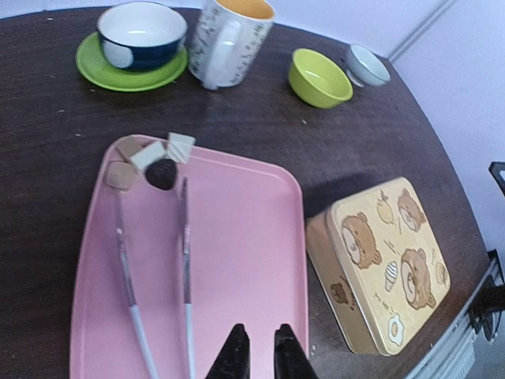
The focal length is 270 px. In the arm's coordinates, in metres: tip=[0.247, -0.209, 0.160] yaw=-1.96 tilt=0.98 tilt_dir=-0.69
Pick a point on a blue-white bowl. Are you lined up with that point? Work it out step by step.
Blue-white bowl: at (140, 33)
Where the gripper would land if it went straight down: (193, 327)
Offset right in the image: about -0.136 m
Offset up in the image: about 0.339 m
Image right, in the arm's axes = (cos(yaw), sin(yaw)) = (cos(-1.96), sin(-1.96)) = (-0.379, -0.925)
Image up, in the arm's axes = (-sin(yaw), cos(yaw)) = (0.925, -0.379)
Move = offset right * image right + offset up * image up = -0.136 * (-0.379, -0.925) + 0.339 * (0.925, -0.379) = (0.365, -0.003) m
Goal = tip + move = (0.247, -0.209) + (0.365, -0.003) = (0.612, -0.212) m
Distance to move = sqrt(0.365^2 + (-0.003)^2) = 0.365 m
Lined up (within 0.02 m)? 0.365 >= 0.02, so no
